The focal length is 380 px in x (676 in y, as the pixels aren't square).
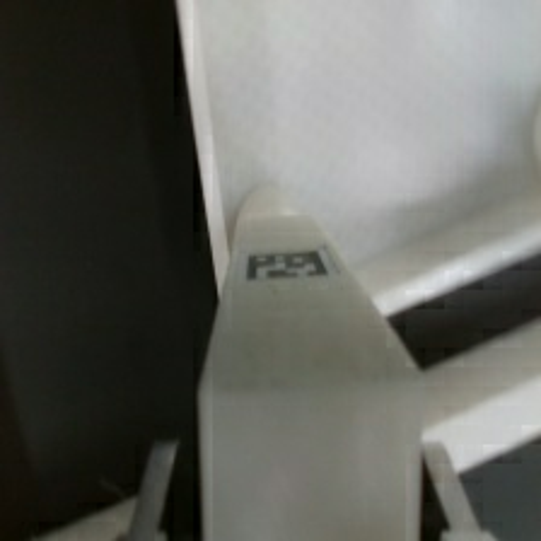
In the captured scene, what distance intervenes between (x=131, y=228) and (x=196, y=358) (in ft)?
0.16

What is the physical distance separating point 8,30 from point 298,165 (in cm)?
12.8

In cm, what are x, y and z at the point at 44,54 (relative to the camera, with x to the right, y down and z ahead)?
(-9.7, -5.1, 16.2)

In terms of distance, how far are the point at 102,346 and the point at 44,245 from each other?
37 millimetres

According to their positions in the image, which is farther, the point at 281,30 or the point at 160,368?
the point at 160,368

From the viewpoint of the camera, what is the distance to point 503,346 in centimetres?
22.9

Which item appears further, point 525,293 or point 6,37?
point 525,293

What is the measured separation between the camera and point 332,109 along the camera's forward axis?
0.605 ft

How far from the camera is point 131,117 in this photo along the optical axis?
0.17 m

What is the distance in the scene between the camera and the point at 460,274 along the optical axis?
0.21m

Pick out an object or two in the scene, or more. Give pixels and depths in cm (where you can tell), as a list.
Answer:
- tabletop [363,109]: 18.7 cm
- leg [303,363]

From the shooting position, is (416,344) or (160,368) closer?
(160,368)

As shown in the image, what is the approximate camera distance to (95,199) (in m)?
0.18

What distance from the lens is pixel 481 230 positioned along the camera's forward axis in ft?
0.70

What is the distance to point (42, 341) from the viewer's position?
185 mm

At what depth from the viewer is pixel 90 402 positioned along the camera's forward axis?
195 mm

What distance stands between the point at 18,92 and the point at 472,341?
24.5 cm

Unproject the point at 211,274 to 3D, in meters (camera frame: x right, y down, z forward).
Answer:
(-0.032, 0.002, 0.193)
